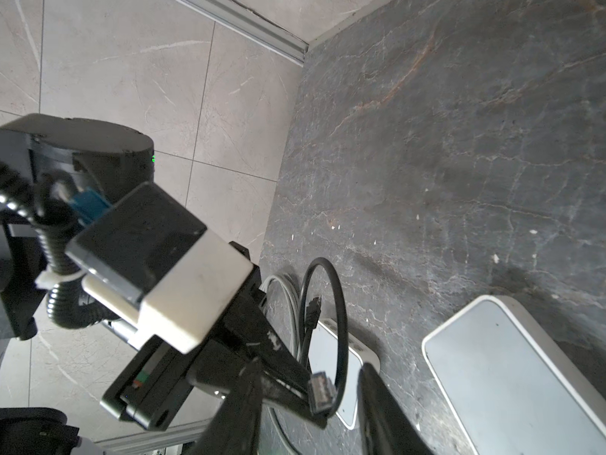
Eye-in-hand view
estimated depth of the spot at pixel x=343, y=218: 33.8 cm
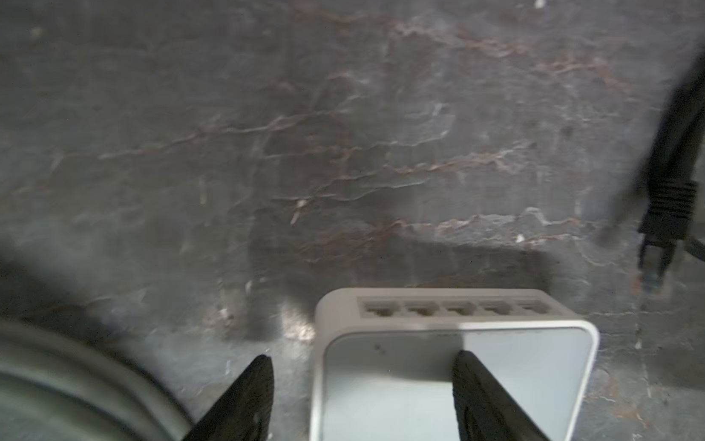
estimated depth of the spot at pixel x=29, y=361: 9.4 cm
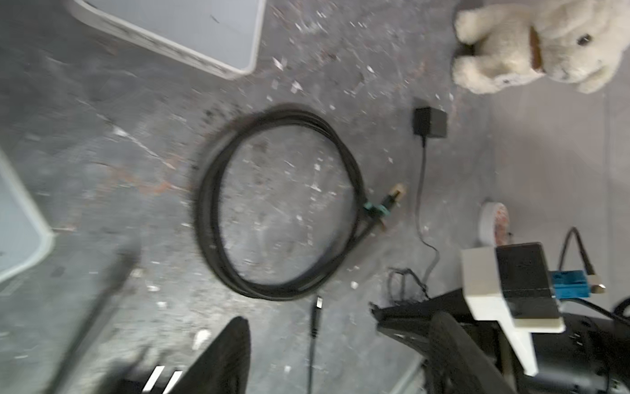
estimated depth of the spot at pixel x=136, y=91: 19.3 cm
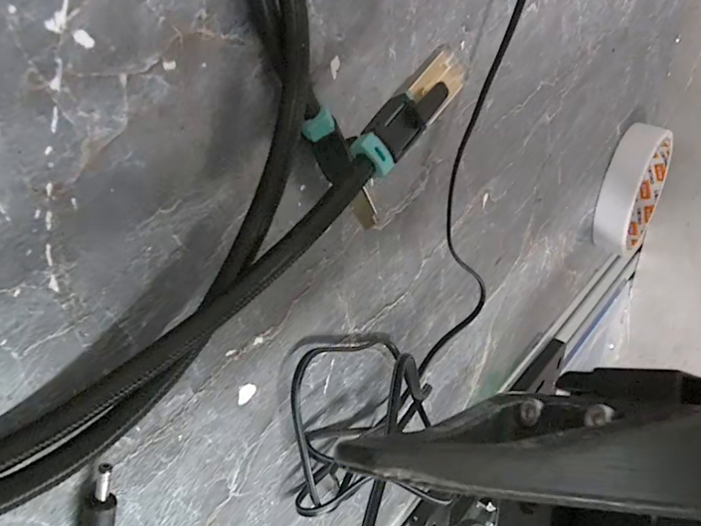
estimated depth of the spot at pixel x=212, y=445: 20.6 cm
